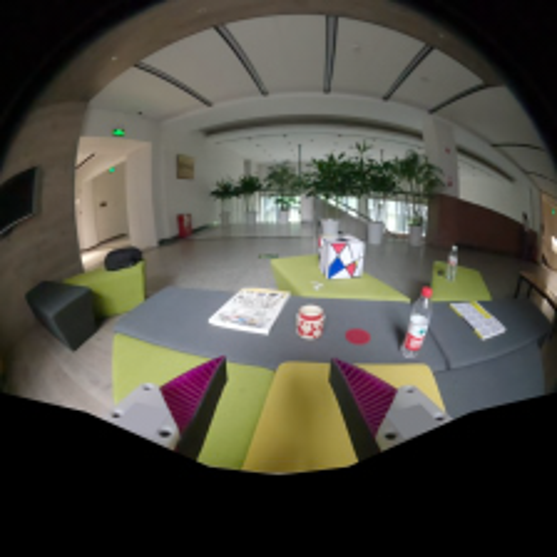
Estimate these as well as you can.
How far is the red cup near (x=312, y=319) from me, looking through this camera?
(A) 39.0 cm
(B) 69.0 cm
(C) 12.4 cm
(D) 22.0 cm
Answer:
(B)
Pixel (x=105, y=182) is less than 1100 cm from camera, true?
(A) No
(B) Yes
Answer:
(B)
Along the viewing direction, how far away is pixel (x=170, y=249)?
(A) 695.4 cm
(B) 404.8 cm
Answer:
(B)
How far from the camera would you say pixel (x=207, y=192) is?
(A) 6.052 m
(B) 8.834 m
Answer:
(A)
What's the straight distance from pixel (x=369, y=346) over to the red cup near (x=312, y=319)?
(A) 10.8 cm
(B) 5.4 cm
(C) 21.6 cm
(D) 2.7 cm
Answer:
(C)
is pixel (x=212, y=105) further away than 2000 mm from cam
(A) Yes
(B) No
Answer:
(A)
